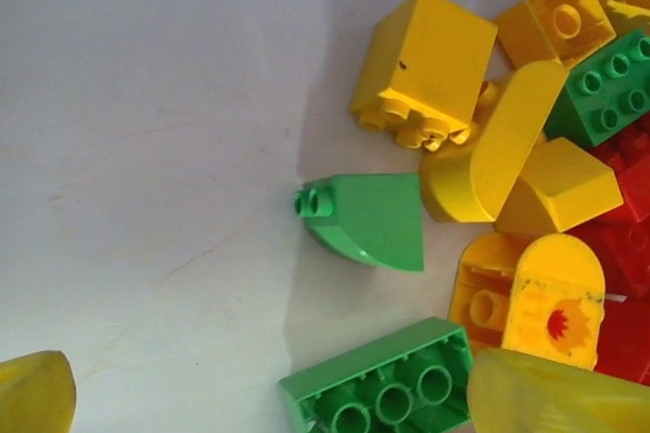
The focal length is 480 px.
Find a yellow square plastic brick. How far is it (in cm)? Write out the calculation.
Location: (429, 50)
Edge pixels: (400, 144), (448, 0)
Size in pixels = √((448 - 400)² + (144 - 0)²) = 152 px
Physical size ≈ 5.2 cm
Depth = focal length × physical size / size in pixels = 480 × 5.2 / 152 = 16.4 cm
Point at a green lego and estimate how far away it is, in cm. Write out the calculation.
Location: (608, 89)
Edge pixels: (583, 62), (625, 125)
Size in pixels = √((625 - 583)² + (125 - 62)²) = 76 px
Physical size ≈ 3.1 cm
Depth = focal length × physical size / size in pixels = 480 × 3.1 / 76 = 19.6 cm
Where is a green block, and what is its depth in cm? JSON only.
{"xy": [386, 398], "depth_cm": 16.4}
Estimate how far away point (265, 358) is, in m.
0.17
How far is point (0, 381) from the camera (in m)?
0.08
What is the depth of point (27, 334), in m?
0.15
